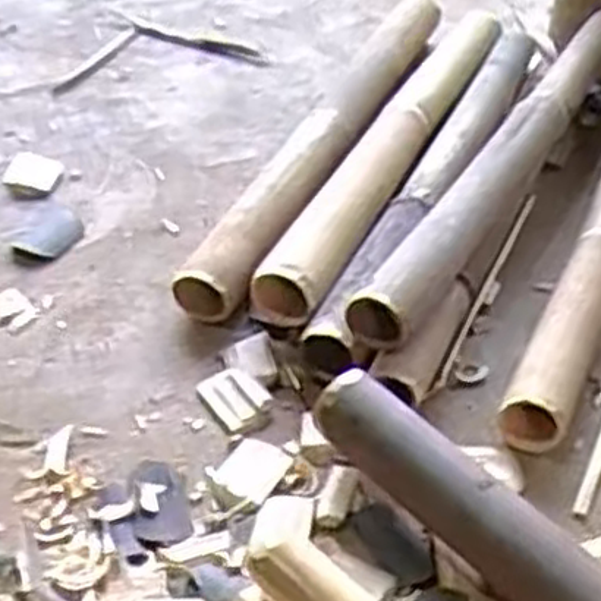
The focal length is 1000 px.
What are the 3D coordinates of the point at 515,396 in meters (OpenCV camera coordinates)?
(0.157, 0.070, 0.724)

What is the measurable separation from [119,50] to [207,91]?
5.07 inches

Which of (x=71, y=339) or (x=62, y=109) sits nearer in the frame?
(x=71, y=339)

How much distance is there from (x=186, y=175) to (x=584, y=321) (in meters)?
0.426

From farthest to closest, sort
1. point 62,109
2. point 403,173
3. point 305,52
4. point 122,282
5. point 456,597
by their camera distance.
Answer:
1. point 305,52
2. point 62,109
3. point 403,173
4. point 122,282
5. point 456,597

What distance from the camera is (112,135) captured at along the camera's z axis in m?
1.038

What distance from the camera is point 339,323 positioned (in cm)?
78.4

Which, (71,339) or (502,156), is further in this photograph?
(502,156)

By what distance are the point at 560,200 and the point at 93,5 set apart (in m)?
0.635

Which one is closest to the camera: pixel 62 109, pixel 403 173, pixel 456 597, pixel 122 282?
pixel 456 597

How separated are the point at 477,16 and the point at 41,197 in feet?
1.953

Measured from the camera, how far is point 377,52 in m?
1.141

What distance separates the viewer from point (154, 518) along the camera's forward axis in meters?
0.672

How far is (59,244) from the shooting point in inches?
35.56

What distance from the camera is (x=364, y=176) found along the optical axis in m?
0.927

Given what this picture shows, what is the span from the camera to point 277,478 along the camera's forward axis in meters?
0.710

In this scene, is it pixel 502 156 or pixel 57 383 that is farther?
pixel 502 156

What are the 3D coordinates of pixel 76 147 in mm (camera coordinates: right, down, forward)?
(-227, -156, 1029)

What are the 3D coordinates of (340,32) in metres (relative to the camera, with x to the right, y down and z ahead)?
(0.051, -0.338, 1.264)

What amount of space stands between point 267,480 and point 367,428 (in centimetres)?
8.8

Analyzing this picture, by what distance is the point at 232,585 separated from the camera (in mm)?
637

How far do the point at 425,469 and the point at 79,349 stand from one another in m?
0.306

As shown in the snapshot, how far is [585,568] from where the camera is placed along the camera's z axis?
597 mm
